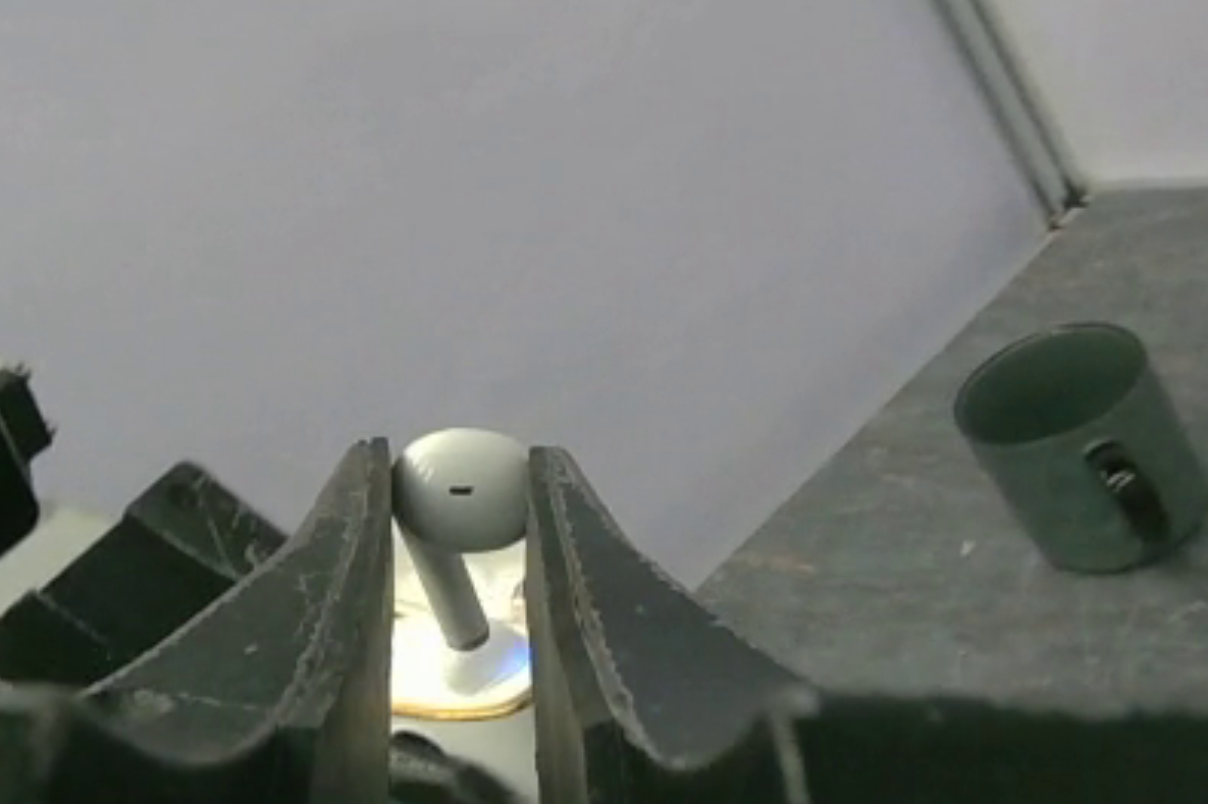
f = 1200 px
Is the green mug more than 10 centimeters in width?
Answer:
no
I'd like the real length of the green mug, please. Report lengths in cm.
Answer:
About 11.8 centimeters, I think.
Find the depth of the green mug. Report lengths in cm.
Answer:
It's about 51.9 centimeters away.
